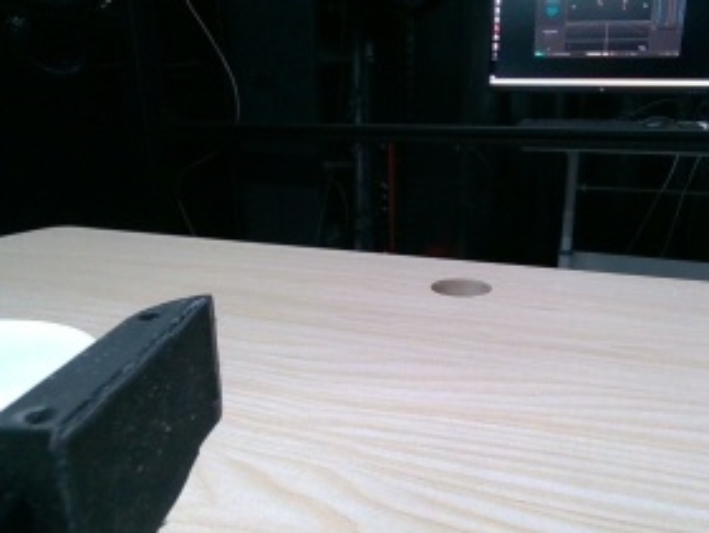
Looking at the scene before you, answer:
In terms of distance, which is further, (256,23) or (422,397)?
(256,23)

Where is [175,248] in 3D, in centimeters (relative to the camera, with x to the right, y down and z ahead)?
(-18.6, -1.8, 60.3)

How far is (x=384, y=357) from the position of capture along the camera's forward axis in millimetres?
321

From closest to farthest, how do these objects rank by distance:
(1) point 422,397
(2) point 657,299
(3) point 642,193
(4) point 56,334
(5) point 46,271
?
(1) point 422,397, (4) point 56,334, (2) point 657,299, (5) point 46,271, (3) point 642,193

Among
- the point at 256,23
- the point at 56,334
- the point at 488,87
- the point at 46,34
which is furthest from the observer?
the point at 488,87

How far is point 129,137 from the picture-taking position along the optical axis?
3.894ft

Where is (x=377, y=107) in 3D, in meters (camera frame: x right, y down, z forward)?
(0.082, -0.540, 1.873)

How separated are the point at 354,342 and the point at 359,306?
0.219 feet

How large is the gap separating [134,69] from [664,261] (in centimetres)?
145.7

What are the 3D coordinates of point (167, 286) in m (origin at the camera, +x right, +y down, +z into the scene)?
(-0.152, 0.017, 0.472)

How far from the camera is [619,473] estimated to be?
20.5cm

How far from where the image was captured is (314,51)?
4.443 ft

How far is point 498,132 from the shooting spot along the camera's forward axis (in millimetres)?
990

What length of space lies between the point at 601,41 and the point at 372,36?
0.752m

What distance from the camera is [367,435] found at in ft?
0.799

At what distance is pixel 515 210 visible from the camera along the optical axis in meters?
1.813

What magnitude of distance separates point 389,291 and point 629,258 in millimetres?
1385

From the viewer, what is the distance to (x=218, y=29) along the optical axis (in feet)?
4.670

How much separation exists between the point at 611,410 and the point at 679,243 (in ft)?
5.616

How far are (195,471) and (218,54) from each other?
133.9cm

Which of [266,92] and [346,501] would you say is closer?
[346,501]

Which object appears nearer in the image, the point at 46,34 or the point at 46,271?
the point at 46,271

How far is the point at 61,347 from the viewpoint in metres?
0.330
